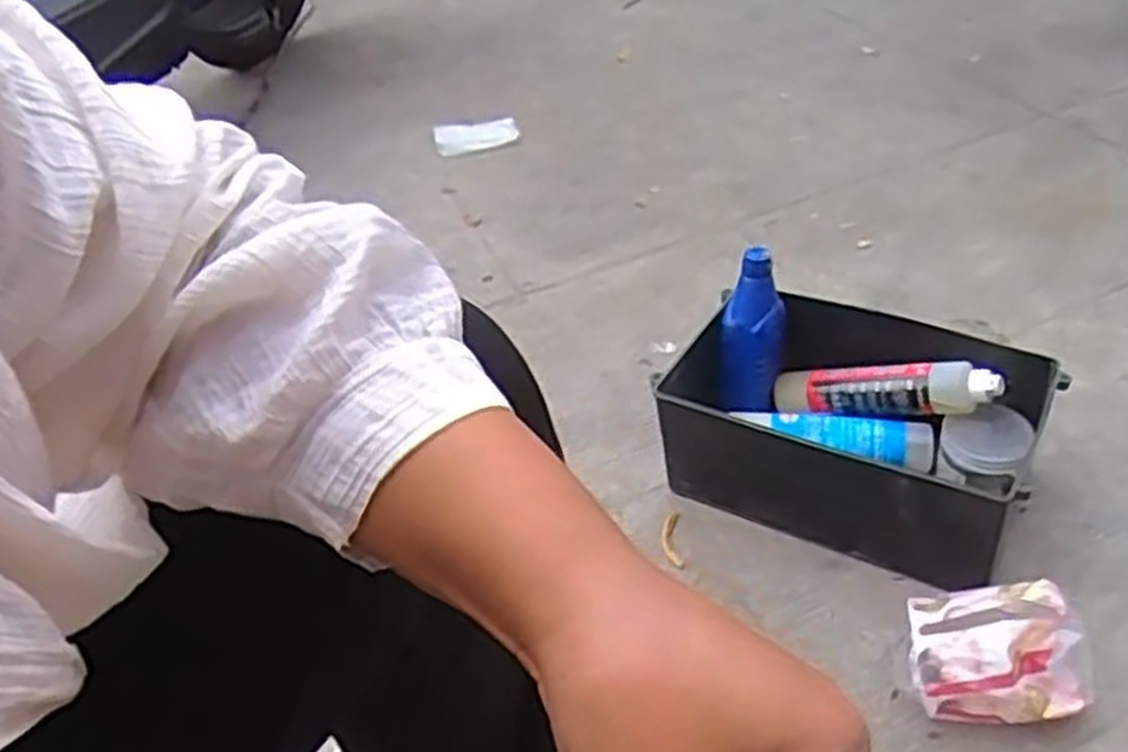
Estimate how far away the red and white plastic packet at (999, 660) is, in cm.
73.0
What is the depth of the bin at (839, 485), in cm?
89.1
